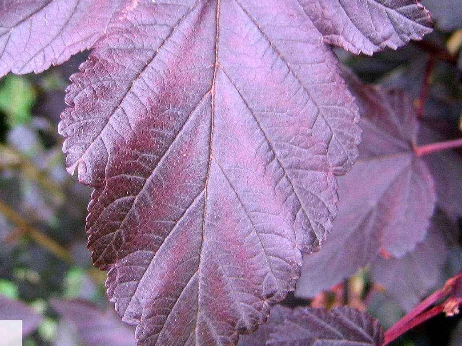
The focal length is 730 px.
So how far away from us is the surface at column 307, row 68 in this picture in cm? A rough figure will do. Use a full sentence. The depth of the surface at column 307, row 68 is 12 cm.
Could you estimate how much farther the reddish leaf stalk located at column 425, row 85 is from the camera than the surface at column 239, row 297 in cm? A rough figure will do. Use a full sentence. The depth of the reddish leaf stalk located at column 425, row 85 exceeds that of the surface at column 239, row 297 by 4 cm.
Let me know the depth of the dark red leaf located at column 375, row 192. Answer in cm. A rough figure will do. Use a full sentence. The distance between the lens and the dark red leaf located at column 375, row 192 is 15 cm.
